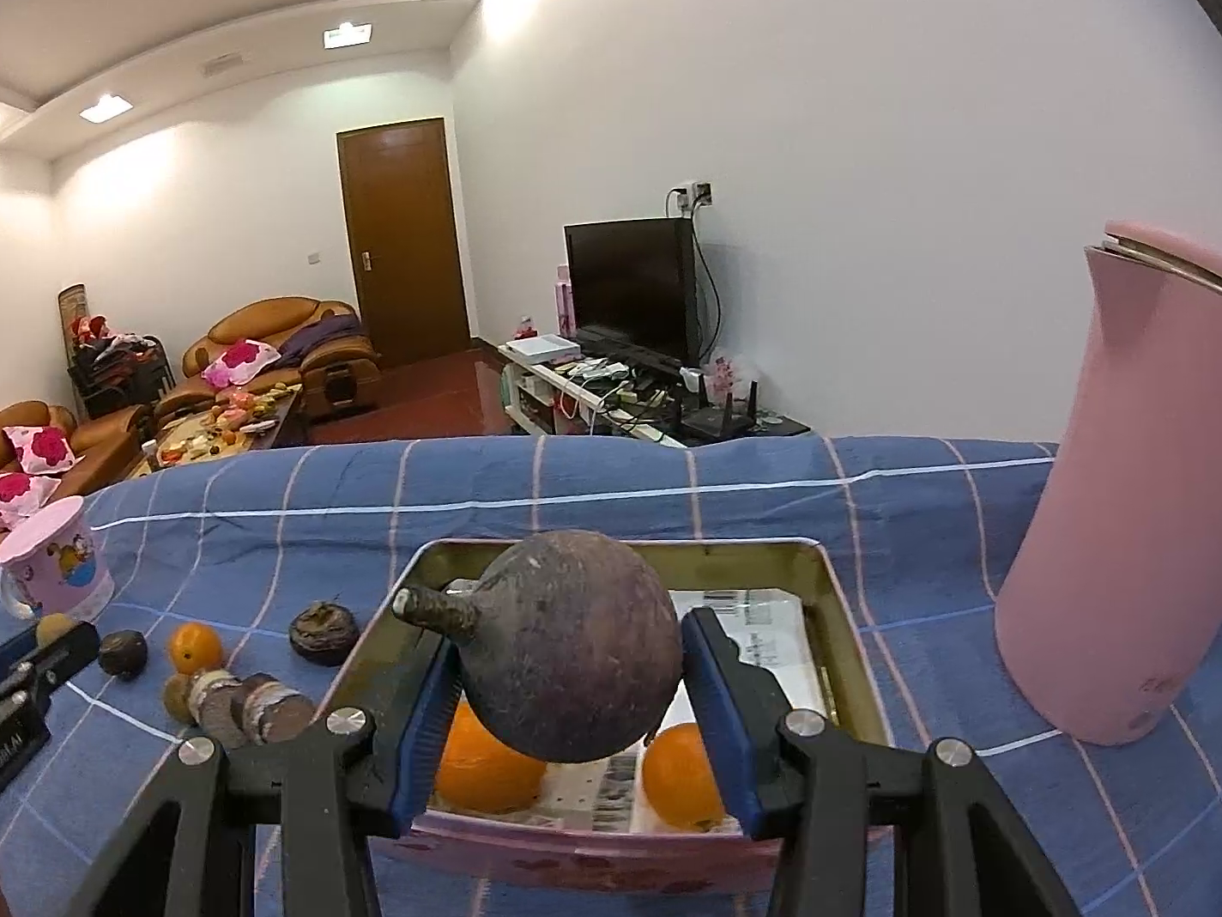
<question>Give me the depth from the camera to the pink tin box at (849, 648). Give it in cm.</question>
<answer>18 cm.</answer>
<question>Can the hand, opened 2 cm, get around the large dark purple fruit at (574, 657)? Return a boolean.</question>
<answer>False</answer>
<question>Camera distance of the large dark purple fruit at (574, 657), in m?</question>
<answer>About 0.09 m.</answer>
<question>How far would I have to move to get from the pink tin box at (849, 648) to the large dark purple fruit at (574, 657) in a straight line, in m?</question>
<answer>About 0.15 m.</answer>
